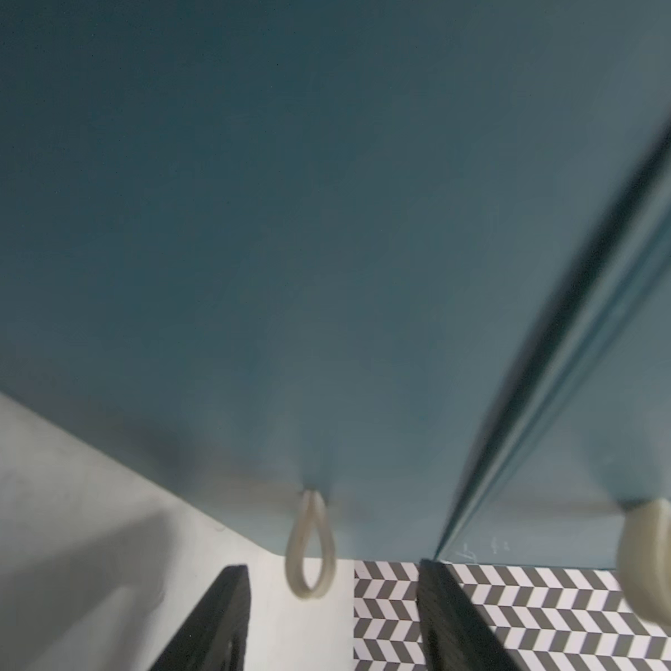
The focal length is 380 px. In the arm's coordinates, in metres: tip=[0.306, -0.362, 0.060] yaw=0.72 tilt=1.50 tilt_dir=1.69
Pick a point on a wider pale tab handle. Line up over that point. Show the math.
Wider pale tab handle: at (662, 570)
Going straight down, the gripper lands at: (298, 556)
Offset right in the picture ≈ -0.008 m, ignoring height (the point only appears right of the landing spot because of the viewpoint)
Offset up in the picture ≈ -0.003 m
Picture right, in the arm's axes = (cos(yaw), sin(yaw)) = (cos(0.72), sin(0.72)) = (0.752, 0.659)
Picture up, in the arm's axes = (-sin(yaw), cos(yaw)) = (-0.659, 0.752)
Move = offset right * picture right + offset up * picture up = -0.008 * (0.752, 0.659) + (-0.003) * (-0.659, 0.752) = (-0.004, -0.008) m
Goal = tip + move = (0.306, -0.362) + (-0.004, -0.008) = (0.302, -0.370) m
Distance to move = sqrt((-0.004)^2 + (-0.008)^2) = 0.009 m
Lined up before the move (within 0.02 m)? 0.009 < 0.02, so yes
